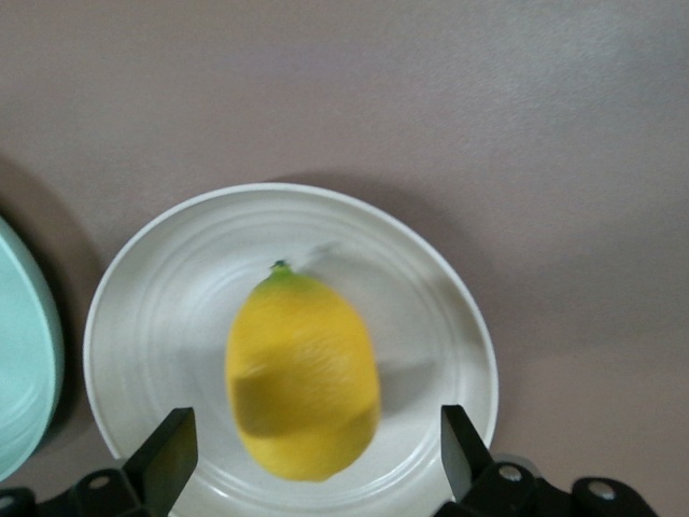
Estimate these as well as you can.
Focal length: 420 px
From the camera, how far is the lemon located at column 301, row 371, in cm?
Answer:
15.5 centimeters
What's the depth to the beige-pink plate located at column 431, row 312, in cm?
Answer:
20.1 centimeters
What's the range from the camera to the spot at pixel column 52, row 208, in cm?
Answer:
21.6 centimeters
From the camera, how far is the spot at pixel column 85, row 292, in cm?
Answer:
22.6 centimeters
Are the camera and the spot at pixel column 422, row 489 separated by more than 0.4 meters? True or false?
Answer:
False
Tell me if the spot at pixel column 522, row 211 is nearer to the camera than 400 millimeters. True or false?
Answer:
True
